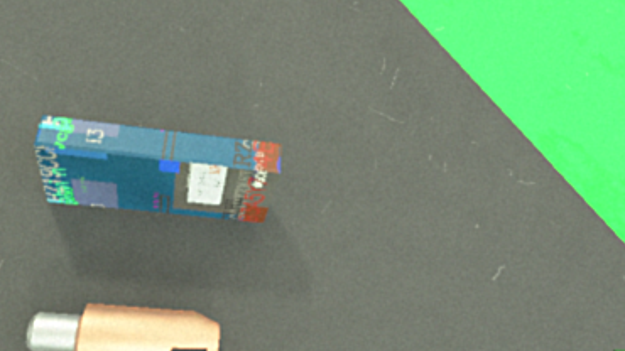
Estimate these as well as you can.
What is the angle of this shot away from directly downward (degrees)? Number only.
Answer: 32
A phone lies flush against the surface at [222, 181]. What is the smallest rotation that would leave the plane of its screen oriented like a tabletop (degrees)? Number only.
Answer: 90
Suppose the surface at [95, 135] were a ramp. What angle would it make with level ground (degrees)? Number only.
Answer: 0
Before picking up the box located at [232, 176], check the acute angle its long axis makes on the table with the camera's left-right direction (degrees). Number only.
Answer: 1
